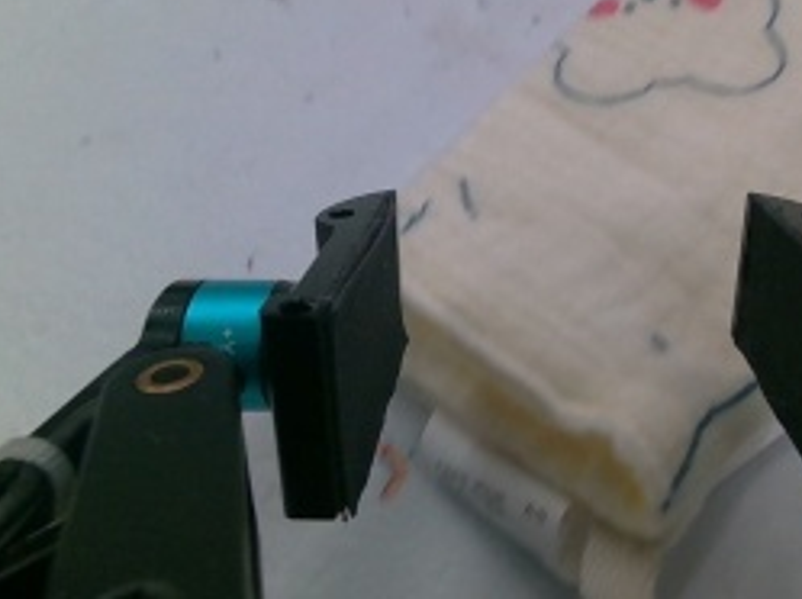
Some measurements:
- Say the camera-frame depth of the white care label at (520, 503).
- approximately 11.3cm
